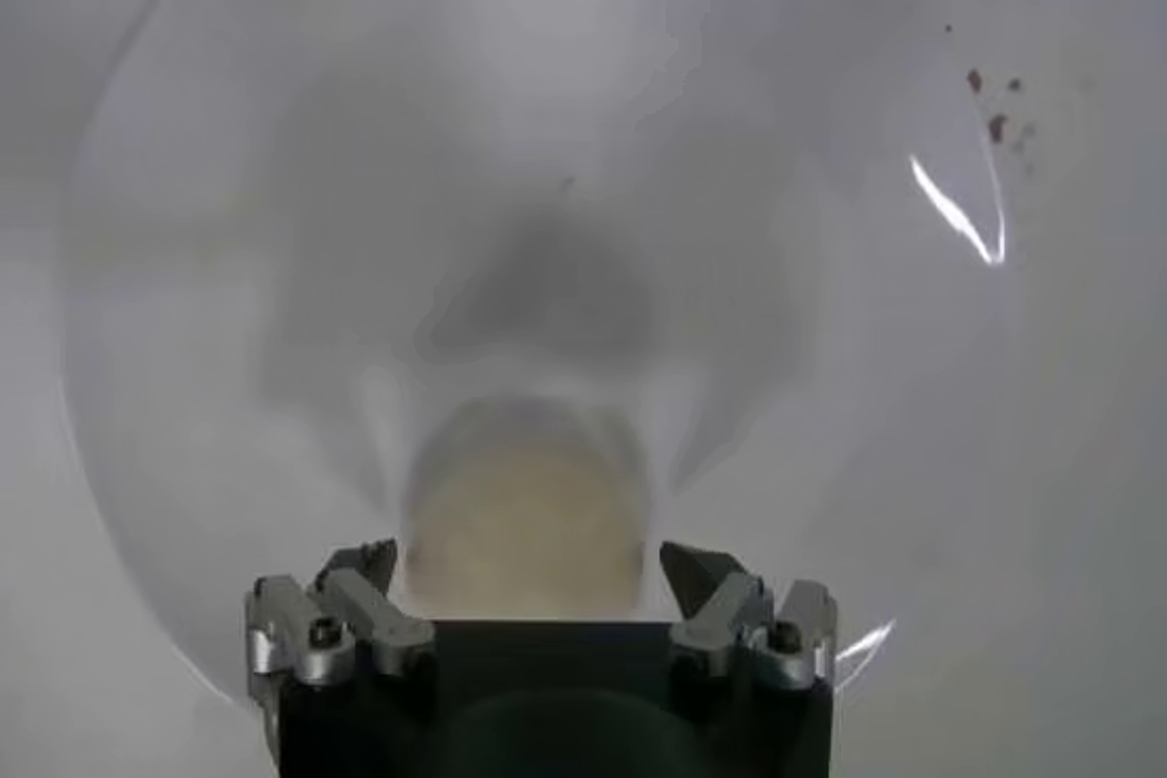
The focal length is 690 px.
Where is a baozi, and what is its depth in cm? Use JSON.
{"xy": [521, 514], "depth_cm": 24.5}
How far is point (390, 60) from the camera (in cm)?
22.4
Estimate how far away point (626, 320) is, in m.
0.250
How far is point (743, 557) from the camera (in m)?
0.266
